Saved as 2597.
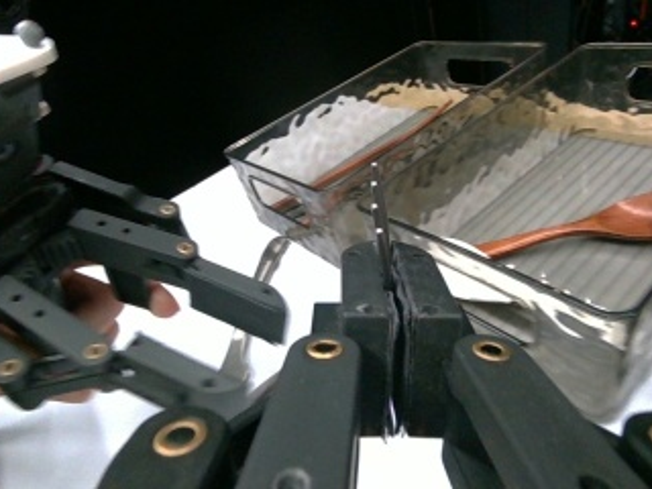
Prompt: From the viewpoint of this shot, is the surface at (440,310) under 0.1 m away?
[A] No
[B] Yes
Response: B

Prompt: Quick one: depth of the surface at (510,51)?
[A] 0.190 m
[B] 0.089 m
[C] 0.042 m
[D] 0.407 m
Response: D

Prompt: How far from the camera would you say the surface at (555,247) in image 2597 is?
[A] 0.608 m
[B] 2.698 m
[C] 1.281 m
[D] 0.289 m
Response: D

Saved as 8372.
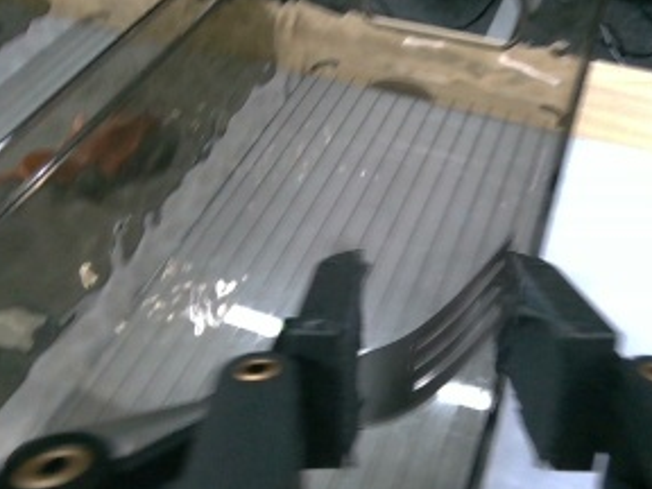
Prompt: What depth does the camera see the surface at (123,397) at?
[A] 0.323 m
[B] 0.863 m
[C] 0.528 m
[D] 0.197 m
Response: D

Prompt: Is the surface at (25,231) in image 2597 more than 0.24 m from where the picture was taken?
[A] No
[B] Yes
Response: A

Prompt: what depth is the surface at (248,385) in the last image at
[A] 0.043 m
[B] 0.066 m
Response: B

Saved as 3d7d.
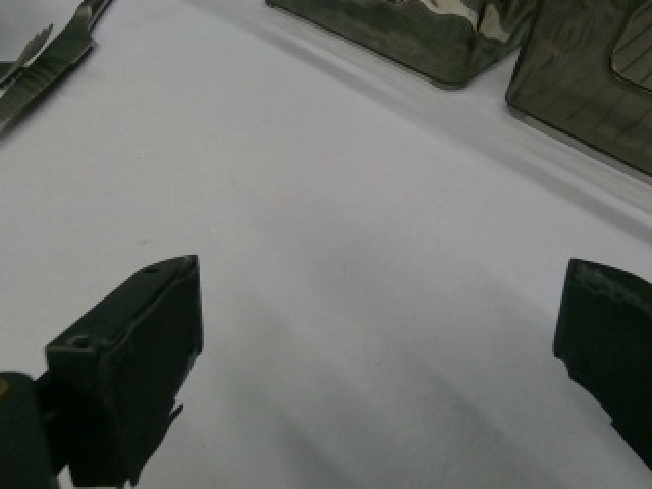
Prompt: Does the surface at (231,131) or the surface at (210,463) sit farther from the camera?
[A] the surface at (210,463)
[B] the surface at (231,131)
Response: B

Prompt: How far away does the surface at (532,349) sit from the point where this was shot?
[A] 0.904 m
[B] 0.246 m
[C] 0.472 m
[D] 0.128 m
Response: D

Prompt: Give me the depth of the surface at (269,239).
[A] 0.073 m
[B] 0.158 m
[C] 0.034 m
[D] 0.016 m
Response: B

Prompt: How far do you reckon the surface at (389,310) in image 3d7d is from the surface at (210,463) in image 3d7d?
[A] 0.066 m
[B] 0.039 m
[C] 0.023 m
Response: A

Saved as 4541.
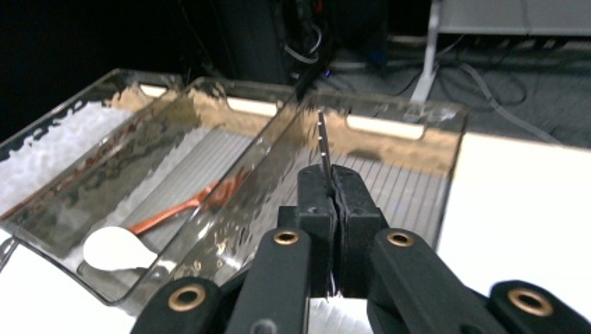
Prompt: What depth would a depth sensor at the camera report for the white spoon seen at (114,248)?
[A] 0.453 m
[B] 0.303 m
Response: B

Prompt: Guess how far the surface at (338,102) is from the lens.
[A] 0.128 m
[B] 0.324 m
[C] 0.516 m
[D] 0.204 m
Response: B

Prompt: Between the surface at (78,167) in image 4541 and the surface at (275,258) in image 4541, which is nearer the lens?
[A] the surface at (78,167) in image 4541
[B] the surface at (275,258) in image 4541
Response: B

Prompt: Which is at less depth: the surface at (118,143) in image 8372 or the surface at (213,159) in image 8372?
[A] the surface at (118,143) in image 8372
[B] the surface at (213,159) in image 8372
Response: A

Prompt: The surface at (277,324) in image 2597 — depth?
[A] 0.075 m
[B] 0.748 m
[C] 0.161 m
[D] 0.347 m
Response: C

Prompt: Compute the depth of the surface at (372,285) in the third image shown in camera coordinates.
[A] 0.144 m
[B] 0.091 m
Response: A

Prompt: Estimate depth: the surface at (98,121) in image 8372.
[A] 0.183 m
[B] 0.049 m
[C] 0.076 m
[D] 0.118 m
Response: A

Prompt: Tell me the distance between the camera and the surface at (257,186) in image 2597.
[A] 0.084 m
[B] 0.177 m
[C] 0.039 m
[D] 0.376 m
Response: D

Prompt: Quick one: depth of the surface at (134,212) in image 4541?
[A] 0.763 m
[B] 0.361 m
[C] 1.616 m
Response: B

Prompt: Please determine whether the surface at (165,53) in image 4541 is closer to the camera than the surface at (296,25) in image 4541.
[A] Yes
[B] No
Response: A

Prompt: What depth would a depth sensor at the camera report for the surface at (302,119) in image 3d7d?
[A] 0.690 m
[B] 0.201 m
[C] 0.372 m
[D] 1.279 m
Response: B

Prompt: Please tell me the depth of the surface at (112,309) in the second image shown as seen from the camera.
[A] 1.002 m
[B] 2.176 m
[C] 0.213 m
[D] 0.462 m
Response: C

